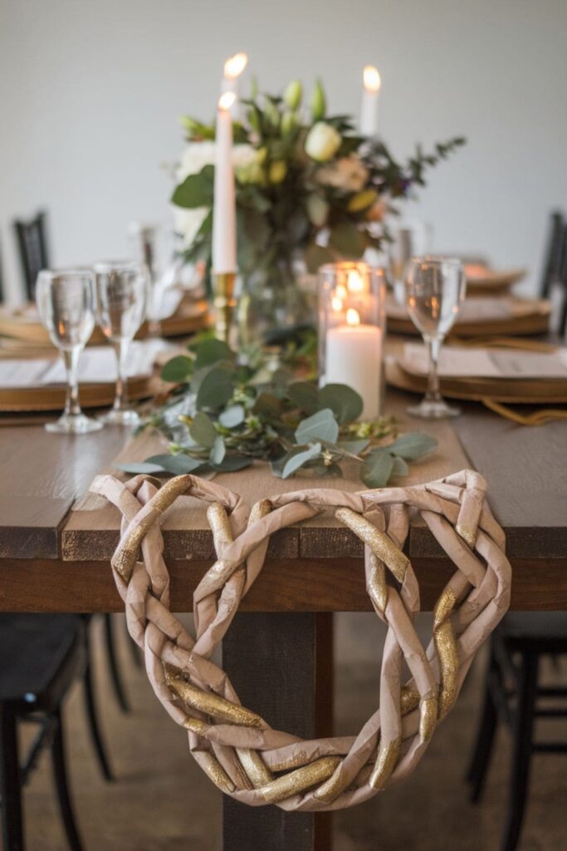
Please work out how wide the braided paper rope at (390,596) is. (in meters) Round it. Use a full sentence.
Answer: Width-wise, the braided paper rope at (390,596) comes in at 0.3 m.
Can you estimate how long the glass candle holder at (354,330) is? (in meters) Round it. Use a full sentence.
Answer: The longest visible dimension of the glass candle holder at (354,330) is 0.2 m.
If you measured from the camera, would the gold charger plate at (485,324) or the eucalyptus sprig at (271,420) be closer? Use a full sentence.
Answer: Of the gold charger plate at (485,324) and the eucalyptus sprig at (271,420), nearest the camera position is the eucalyptus sprig.
